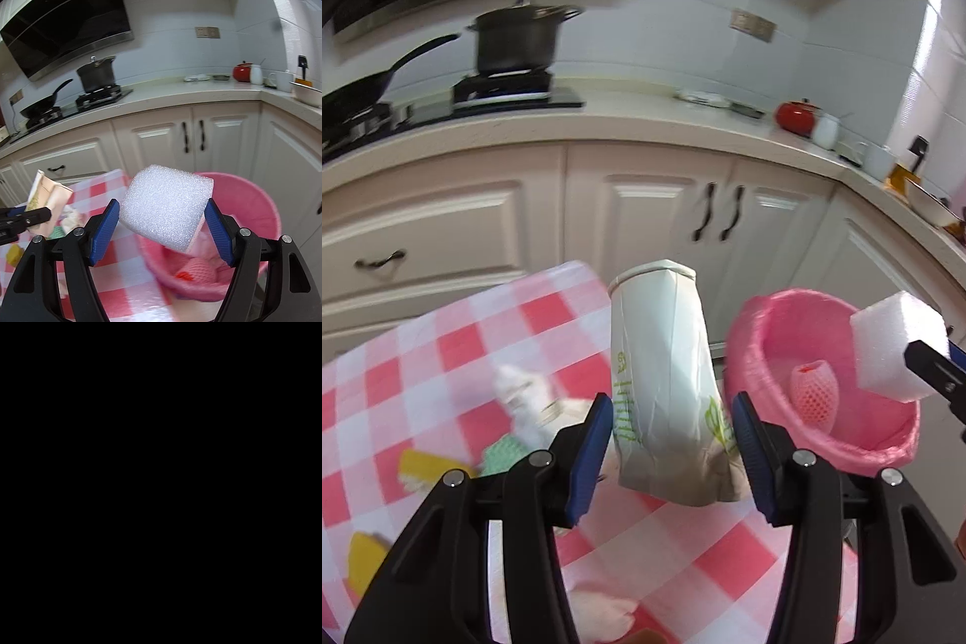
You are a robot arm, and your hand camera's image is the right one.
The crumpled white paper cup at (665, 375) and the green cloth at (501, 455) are 0.169 m apart.
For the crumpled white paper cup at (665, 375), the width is 0.039 m.
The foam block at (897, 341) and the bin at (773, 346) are 0.257 m apart.
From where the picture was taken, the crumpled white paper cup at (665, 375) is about 0.101 m away.
